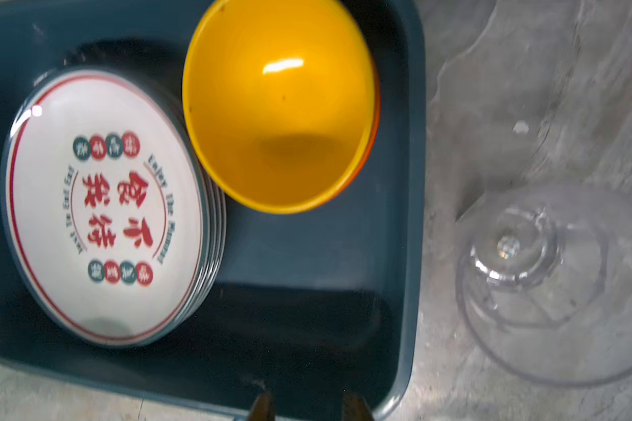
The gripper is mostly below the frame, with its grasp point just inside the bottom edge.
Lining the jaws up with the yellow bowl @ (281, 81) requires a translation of 0.5 inches left and 2.4 inches up.
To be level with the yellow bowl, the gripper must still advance 6.8 inches.
